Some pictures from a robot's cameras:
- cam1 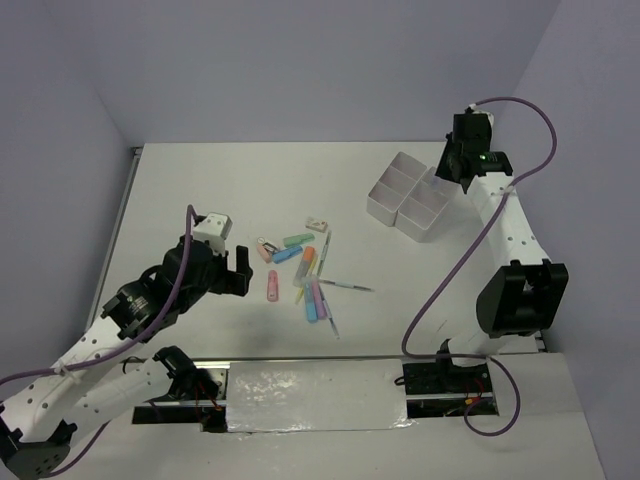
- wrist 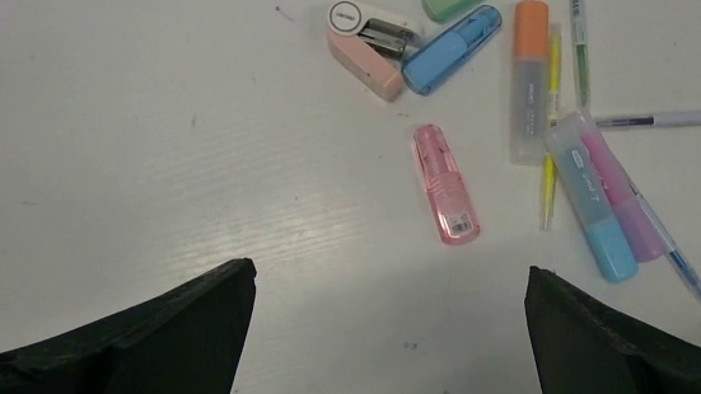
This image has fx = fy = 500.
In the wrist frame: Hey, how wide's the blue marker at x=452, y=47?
roughly 2.5 cm
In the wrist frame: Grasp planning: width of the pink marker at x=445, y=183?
roughly 2.6 cm
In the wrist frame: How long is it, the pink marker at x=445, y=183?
roughly 8.5 cm
